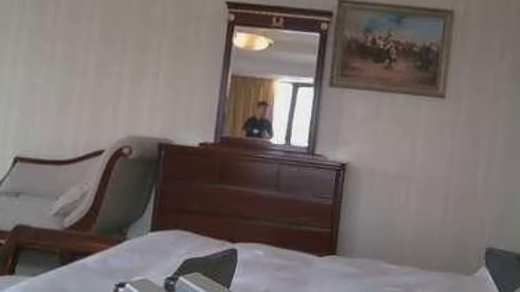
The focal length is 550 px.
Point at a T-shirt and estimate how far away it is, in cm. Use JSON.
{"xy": [257, 128], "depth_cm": 370.7}
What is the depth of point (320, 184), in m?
3.256
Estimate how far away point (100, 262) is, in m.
1.347
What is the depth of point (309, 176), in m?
3.262
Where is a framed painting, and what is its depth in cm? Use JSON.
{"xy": [390, 47], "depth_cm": 369.2}
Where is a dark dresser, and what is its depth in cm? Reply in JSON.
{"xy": [227, 193], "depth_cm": 327.0}
